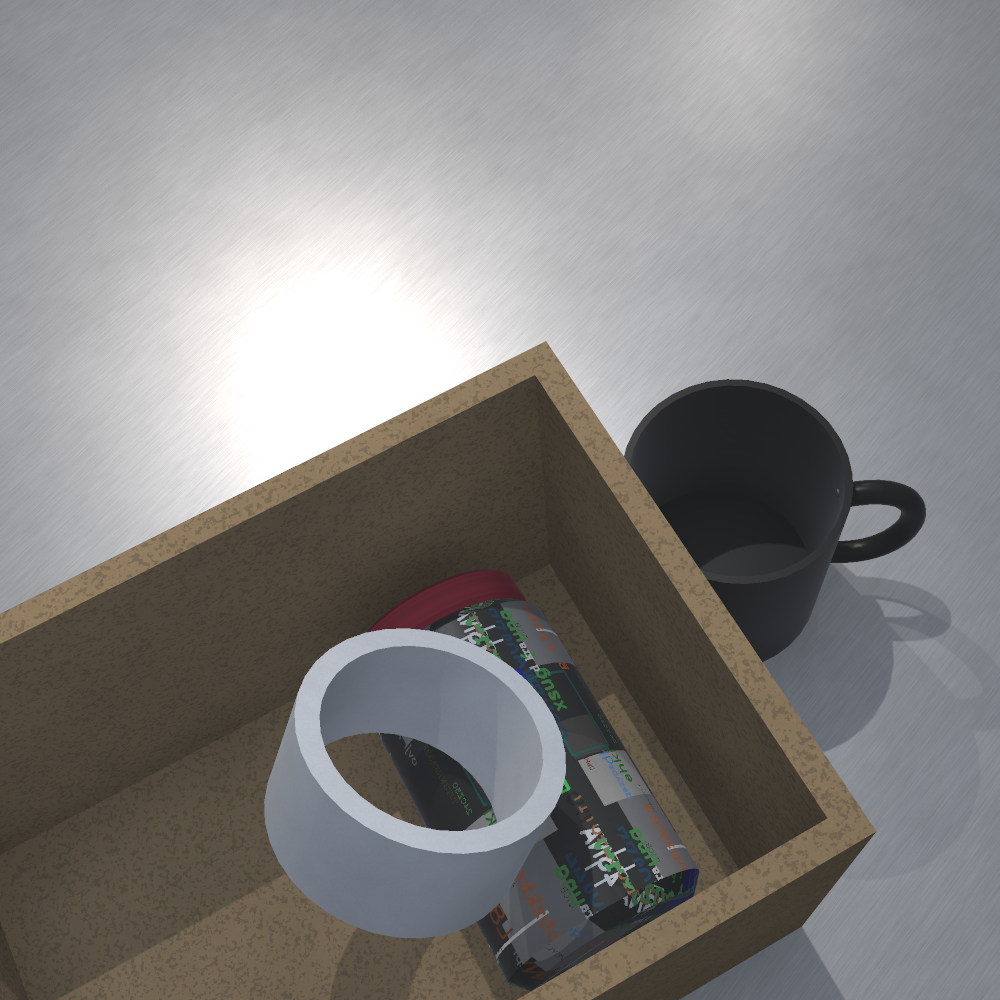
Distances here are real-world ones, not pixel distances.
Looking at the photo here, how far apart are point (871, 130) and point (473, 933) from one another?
461mm

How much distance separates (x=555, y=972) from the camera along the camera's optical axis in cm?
51.5

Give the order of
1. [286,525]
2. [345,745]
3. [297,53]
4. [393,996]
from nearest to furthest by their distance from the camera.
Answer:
[286,525] < [393,996] < [345,745] < [297,53]

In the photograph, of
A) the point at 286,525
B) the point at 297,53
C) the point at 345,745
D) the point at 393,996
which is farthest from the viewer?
the point at 297,53

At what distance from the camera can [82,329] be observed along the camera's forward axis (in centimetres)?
71.9

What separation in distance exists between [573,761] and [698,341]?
257 millimetres

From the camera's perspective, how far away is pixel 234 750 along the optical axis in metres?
0.612

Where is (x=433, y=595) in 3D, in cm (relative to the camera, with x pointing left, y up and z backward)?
(2.6, -3.8, -55.1)

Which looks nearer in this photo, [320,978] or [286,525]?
[286,525]

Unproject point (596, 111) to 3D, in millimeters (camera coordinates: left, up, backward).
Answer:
(-53, 212, -761)

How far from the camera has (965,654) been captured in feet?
2.011

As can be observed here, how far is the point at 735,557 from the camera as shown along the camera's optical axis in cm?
63.6

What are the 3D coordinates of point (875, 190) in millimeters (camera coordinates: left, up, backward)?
(-195, 161, -726)

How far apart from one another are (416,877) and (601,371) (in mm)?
323

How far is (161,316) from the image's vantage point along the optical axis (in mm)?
719

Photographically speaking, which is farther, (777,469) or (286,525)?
(777,469)

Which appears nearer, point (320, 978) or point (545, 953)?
point (545, 953)

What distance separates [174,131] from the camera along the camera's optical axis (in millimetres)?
774

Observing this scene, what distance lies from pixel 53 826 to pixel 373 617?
6.54 inches

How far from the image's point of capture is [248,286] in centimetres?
72.4

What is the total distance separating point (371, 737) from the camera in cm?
61.0

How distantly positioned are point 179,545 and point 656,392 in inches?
11.32

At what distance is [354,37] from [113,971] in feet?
1.686
